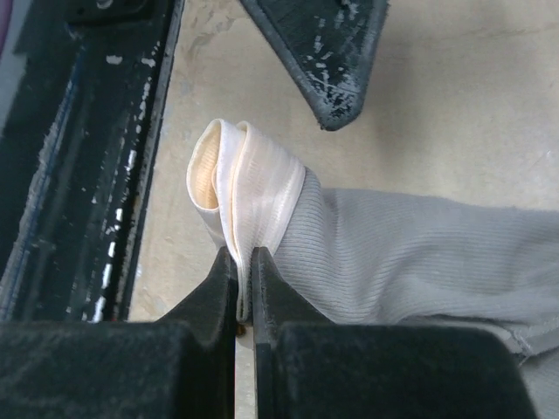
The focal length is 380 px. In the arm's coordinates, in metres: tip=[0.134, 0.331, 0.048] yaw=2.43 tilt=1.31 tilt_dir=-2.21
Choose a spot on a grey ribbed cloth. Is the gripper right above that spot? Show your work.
Grey ribbed cloth: pixel (431, 262)
Where the gripper would land: (245, 254)
Offset right in the image ≈ 0.071 m
Offset up in the image ≈ -0.002 m
Image right, in the arm's axes = (cos(yaw), sin(yaw)) = (cos(2.43), sin(2.43)) = (-0.757, 0.653)
Image up, in the arm's axes = (-sin(yaw), cos(yaw)) = (-0.653, -0.757)
Move = offset right × image right + offset up × image up = 0.071 × (-0.757, 0.653) + (-0.002) × (-0.653, -0.757) = (-0.052, 0.048) m
Goal = tip + move = (0.134, 0.331) + (-0.052, 0.048) = (0.082, 0.379) m
Length of the move = √((-0.052)² + 0.048²) = 0.071 m
Lined up (within 0.02 m)? 0.071 ≥ 0.02, so no
